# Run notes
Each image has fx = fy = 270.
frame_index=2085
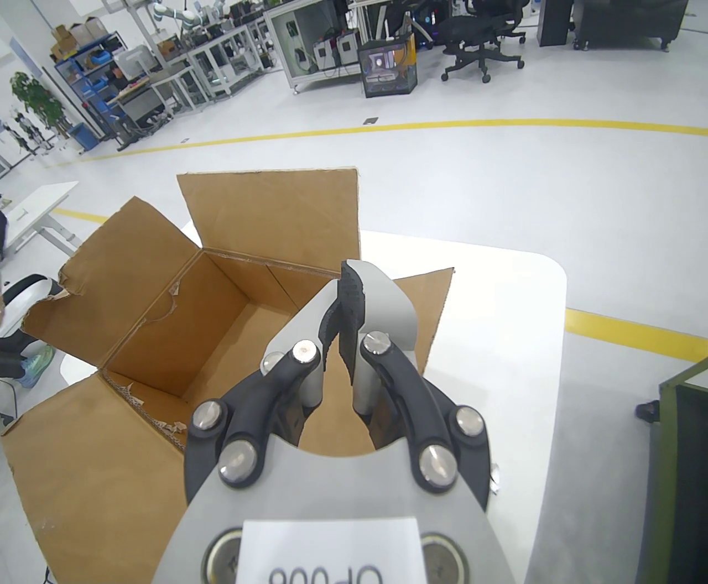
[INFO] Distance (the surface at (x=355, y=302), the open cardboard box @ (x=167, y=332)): 0.444 m
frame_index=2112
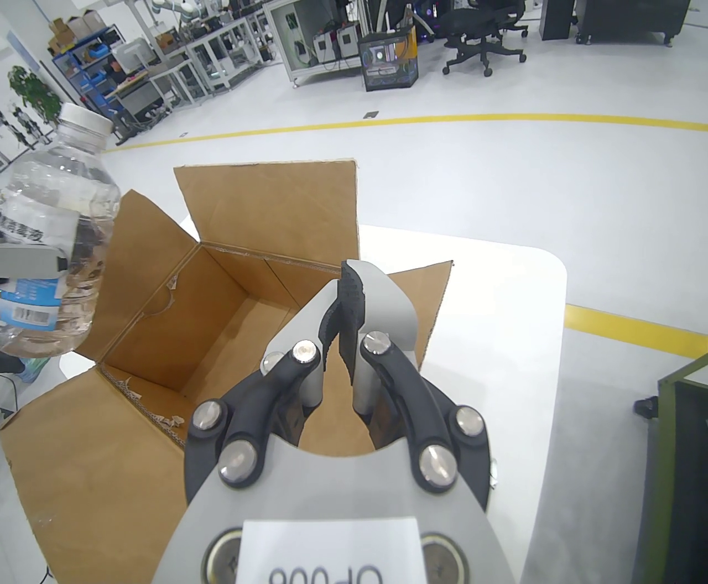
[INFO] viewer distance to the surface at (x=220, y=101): 3.727 m
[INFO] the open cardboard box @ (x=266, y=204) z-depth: 0.329 m
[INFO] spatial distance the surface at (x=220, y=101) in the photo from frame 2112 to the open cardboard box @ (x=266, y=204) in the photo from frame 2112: 4.571 m
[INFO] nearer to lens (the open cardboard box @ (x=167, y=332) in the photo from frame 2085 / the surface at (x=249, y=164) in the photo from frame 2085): the open cardboard box @ (x=167, y=332) in the photo from frame 2085
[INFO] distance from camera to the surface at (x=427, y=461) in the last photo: 0.061 m
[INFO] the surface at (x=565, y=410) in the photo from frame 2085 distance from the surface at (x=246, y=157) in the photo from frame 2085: 2.872 m
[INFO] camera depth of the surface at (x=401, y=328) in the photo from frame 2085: 0.097 m
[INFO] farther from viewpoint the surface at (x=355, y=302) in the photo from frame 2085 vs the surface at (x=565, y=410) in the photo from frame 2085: the surface at (x=565, y=410) in the photo from frame 2085
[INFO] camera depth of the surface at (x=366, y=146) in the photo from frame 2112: 1.956 m
